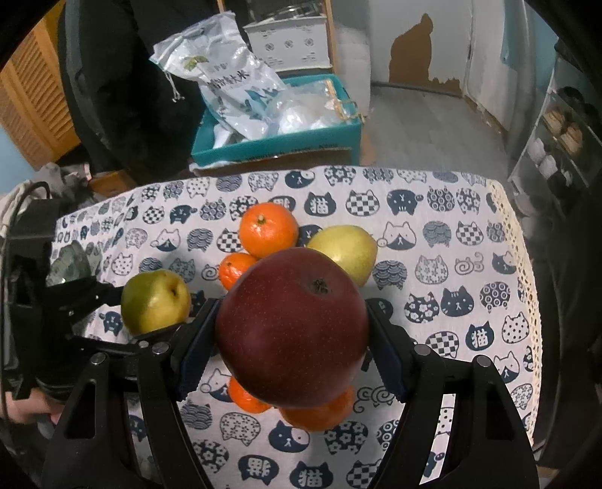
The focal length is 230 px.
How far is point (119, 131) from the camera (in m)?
0.433
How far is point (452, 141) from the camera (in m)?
0.841
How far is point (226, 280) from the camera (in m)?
0.229
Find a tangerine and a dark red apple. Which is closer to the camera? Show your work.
Tangerine: at (268, 230), depth ~ 23.2 cm
Dark red apple: at (291, 323), depth ~ 7.5 cm
Comparison: 7.5 < 23.2
Closer: dark red apple
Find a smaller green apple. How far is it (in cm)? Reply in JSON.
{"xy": [155, 299], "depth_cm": 15.4}
